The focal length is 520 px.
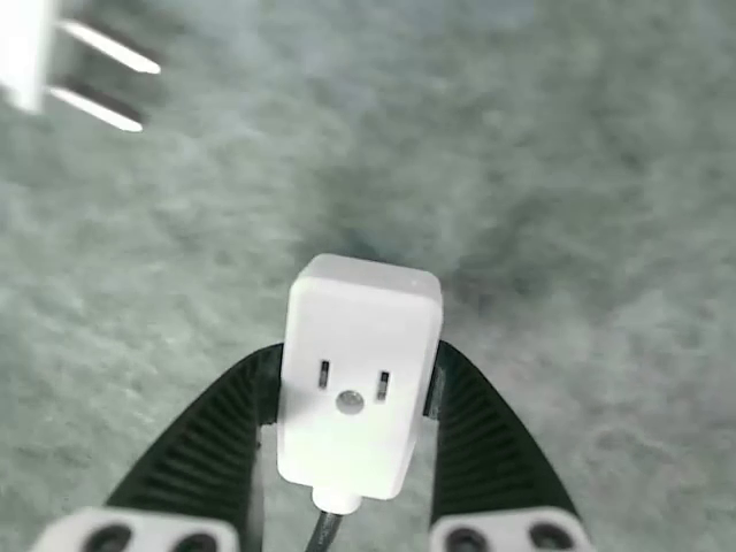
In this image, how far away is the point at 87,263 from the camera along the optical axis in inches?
4.82

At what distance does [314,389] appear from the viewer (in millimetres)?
110

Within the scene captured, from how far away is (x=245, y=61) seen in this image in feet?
0.323

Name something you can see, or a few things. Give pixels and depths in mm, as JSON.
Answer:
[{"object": "white outlet socket", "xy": [359, 385], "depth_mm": 109}]

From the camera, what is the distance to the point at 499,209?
0.114 meters

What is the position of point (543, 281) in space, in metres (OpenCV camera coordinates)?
(0.039, 0.001, 0.124)

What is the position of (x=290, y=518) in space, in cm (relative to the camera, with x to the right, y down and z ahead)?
(-3.0, 8.1, 17.5)

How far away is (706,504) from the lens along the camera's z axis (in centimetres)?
17.0

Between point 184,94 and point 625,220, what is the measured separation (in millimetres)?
96

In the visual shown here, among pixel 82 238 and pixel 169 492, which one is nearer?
pixel 169 492

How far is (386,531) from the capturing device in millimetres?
179

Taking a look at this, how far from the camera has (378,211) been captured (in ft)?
0.376

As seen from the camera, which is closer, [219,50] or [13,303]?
[219,50]

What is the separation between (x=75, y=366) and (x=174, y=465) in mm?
74

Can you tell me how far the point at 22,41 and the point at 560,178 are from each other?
0.334 ft

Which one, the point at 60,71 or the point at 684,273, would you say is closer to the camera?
the point at 60,71

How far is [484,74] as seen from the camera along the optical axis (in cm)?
9.9
